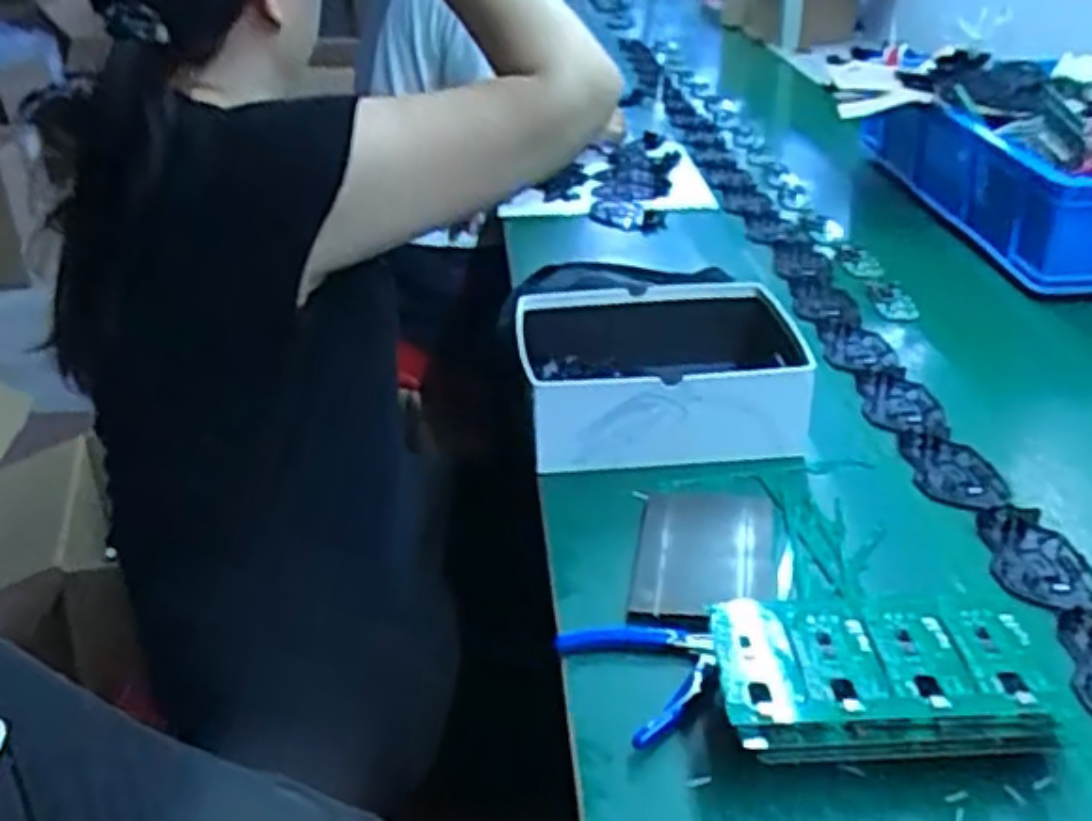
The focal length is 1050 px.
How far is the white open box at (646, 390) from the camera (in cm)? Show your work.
Endpoints: (528, 384), (814, 367)
Physical size ≈ 25.9 cm
Apparent size = sqrt((814 - 528)^2 + (384 - 367)^2) = 287 px
Distance from the camera = focal length * physical size / apparent size = 1050 * 25.9 / 287 = 94.8 cm
